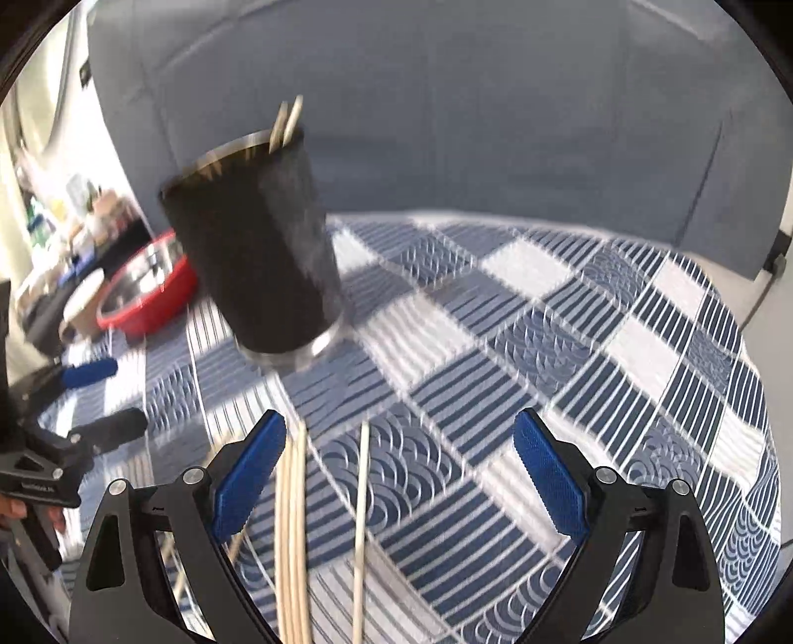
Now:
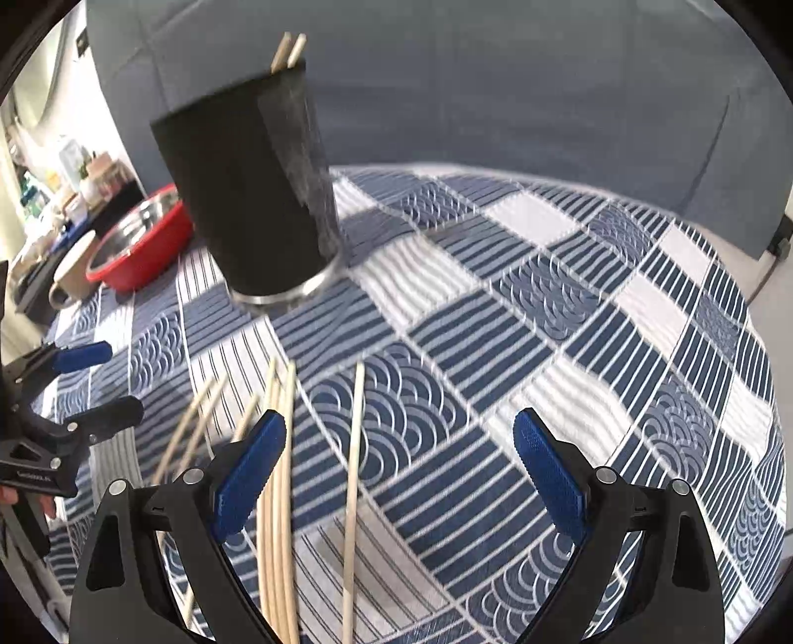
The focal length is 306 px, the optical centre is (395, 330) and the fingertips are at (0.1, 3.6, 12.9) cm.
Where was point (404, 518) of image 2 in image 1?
[406, 559]
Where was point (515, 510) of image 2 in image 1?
[505, 551]
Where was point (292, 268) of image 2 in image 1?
[298, 328]
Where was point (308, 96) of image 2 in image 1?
[306, 166]
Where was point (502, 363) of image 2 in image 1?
[495, 420]
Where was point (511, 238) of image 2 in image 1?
[506, 291]
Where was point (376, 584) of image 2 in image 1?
[382, 616]
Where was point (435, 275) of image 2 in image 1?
[434, 335]
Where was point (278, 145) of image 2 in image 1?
[281, 223]
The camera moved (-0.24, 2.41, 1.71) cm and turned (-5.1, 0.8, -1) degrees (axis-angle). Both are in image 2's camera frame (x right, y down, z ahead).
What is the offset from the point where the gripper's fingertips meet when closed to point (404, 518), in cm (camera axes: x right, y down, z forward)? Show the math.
Same point in image 1: (406, 559)
Lens distortion: too large to triangulate
Estimated depth ≈ 13.3 cm
Right of the camera ≈ 0.4 cm
Down from the camera ≈ 9.5 cm
Offset = (right, down, depth) - fingertips = (0.4, 9.5, 13.3) - (0.1, 3.6, 12.9) = (0.3, 5.9, 0.4) cm
Would the fingertips close on that exact spot? no
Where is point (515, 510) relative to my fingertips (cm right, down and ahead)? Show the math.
Same point in image 1: (505, 551)
Lens distortion: too large to triangulate
Estimated depth ≈ 12.8 cm
Right of the camera ≈ 6.2 cm
Down from the camera ≈ 9.3 cm
Offset = (right, down, depth) - fingertips = (6.2, 9.3, 12.8) - (0.1, 3.6, 12.9) = (6.1, 5.7, -0.1) cm
Would the fingertips close on that exact spot? no
